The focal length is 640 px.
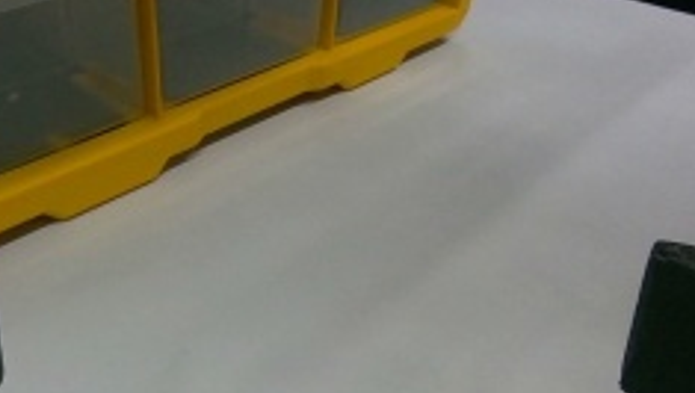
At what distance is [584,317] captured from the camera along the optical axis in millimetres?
254

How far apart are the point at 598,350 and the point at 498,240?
2.49 inches

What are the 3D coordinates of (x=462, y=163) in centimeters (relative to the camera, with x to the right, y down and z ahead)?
(5.6, -1.6, 33.4)

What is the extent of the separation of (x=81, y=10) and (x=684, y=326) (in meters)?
0.230

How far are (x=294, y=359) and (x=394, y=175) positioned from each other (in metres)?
0.127

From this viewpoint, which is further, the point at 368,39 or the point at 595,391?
the point at 368,39

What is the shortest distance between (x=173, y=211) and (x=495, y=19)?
32.8cm

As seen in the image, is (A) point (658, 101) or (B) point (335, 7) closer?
(B) point (335, 7)

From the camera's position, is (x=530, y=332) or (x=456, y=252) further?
(x=456, y=252)

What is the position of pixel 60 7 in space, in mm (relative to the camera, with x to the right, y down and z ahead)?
(-106, -71, 230)

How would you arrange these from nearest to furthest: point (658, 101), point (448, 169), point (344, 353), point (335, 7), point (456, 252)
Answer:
point (344, 353) → point (456, 252) → point (448, 169) → point (335, 7) → point (658, 101)

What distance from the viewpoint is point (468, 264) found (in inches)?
10.67

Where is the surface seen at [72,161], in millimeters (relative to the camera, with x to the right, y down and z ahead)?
(-114, -15, 254)

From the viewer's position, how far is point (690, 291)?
0.252ft

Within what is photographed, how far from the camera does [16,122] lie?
0.235m

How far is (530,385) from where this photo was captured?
223 millimetres

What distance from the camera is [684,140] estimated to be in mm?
383

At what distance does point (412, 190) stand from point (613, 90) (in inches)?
7.38

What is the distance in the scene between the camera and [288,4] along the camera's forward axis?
1.093 ft

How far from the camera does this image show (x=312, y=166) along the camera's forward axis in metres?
0.316

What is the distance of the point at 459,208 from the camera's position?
303 millimetres

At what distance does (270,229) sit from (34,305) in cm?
10.1

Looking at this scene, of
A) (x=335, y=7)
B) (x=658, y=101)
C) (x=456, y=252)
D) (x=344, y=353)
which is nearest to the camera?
(x=344, y=353)
